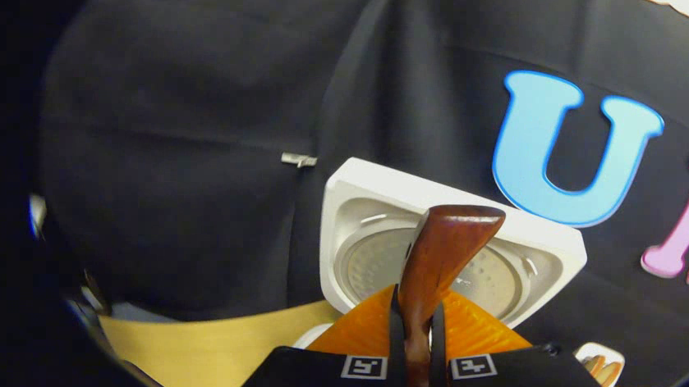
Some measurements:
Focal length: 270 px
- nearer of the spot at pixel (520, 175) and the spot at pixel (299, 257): spot at pixel (520, 175)
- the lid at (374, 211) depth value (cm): 21.6
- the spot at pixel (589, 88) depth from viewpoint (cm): 29.4
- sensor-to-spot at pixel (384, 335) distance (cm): 9.1
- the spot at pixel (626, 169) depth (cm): 26.1
